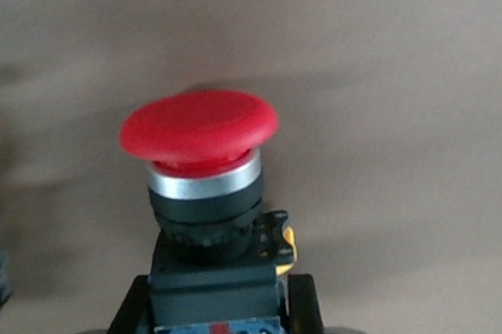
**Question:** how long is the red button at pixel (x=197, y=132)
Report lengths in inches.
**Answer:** 1.5 inches, roughly.

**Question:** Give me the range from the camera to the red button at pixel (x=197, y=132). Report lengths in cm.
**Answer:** 12.9 centimetres.

